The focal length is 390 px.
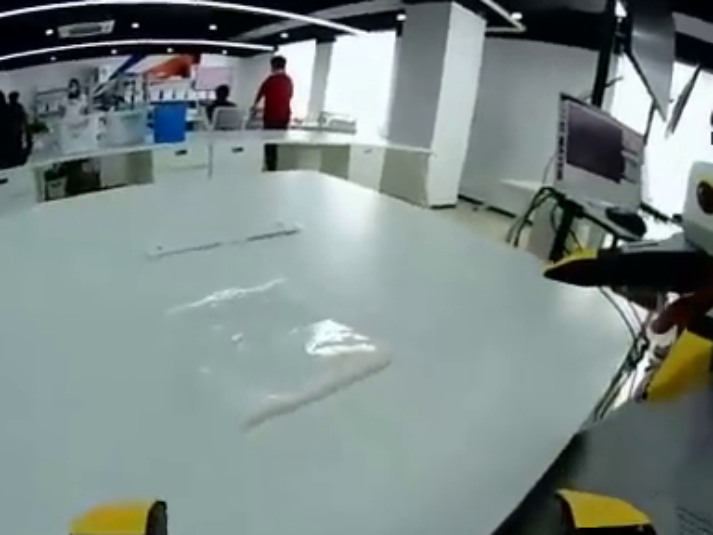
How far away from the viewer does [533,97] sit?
4.40 metres

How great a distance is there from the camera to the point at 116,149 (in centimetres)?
205.6

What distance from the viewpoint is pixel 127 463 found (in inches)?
8.73

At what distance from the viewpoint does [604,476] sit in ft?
0.71

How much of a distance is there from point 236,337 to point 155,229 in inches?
16.40

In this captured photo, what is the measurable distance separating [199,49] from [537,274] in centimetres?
766.4

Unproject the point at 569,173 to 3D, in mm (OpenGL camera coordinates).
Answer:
(503, 238, -823)

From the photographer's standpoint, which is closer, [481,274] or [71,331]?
[71,331]

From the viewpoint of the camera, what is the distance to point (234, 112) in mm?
4079

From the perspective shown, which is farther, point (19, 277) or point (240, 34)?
point (240, 34)

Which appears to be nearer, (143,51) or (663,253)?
(663,253)

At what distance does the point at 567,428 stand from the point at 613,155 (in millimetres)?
850

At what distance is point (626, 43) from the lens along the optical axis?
0.51 meters

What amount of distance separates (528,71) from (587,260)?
5312 mm

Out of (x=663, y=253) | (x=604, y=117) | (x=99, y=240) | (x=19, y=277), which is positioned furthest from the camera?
(x=604, y=117)

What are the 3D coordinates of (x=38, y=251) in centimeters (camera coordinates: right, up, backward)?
(-57.2, 5.1, -53.6)

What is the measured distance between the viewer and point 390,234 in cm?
80.1

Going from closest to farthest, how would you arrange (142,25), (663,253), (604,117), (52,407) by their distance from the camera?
(663,253) < (52,407) < (604,117) < (142,25)

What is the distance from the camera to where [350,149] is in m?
3.26

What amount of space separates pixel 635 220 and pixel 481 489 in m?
0.67

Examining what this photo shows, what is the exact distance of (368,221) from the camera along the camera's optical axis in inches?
34.27

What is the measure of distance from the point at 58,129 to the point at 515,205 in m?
4.97

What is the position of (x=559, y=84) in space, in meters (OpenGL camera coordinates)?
(2.529, 2.396, -4.101)
